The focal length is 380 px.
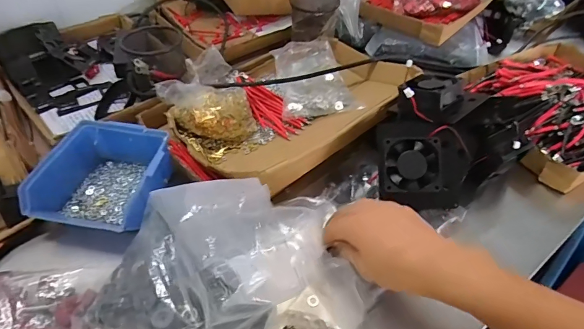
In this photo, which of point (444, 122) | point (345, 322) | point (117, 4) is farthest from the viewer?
point (117, 4)

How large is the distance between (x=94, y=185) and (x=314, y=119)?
1.006 feet

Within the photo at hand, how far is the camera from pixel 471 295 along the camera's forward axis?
30.2 centimetres

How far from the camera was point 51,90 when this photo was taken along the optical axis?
62.2 cm

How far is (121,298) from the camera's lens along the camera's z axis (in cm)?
34.7

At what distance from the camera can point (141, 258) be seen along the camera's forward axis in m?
0.36

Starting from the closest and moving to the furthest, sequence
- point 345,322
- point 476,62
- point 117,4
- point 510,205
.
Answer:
1. point 345,322
2. point 510,205
3. point 476,62
4. point 117,4

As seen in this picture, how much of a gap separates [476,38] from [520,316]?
59.4cm

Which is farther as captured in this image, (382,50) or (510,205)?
(382,50)

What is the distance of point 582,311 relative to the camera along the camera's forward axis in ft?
0.91

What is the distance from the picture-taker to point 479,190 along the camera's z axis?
484mm

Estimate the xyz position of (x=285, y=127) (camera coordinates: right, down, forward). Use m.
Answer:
(-0.009, -0.052, 0.536)

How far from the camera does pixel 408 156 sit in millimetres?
413

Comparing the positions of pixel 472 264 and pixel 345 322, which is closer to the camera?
pixel 472 264

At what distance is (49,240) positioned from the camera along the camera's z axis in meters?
0.45

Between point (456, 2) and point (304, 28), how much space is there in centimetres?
29.5

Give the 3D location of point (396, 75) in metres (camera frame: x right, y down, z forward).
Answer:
(0.164, -0.139, 0.592)

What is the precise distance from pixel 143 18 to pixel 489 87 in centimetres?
65.6

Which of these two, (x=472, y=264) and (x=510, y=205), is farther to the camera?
(x=510, y=205)

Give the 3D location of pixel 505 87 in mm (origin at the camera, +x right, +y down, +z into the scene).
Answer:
(346, -125, 611)

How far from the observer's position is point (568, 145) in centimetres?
49.7

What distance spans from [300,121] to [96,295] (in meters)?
0.33

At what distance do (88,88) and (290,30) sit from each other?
36.5 cm
